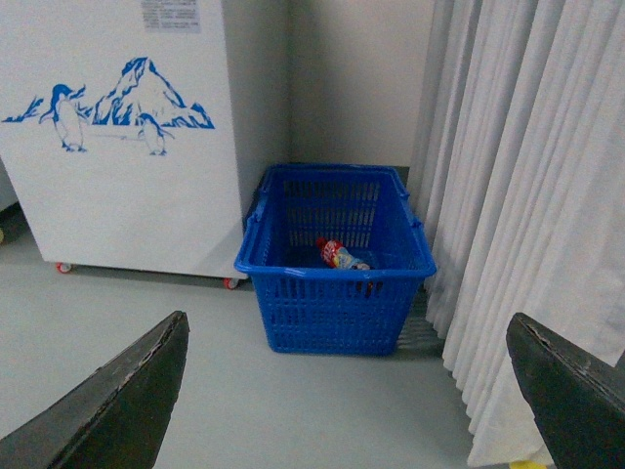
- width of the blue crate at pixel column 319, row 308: 13.3 inches.
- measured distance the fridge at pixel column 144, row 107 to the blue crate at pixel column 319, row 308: 19.7 inches.
